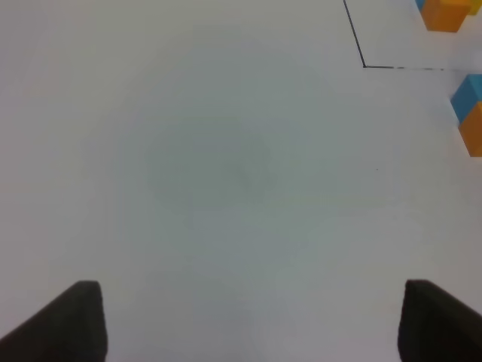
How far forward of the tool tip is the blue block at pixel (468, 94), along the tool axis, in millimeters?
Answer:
368 millimetres.
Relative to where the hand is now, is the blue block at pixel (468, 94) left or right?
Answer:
Right.
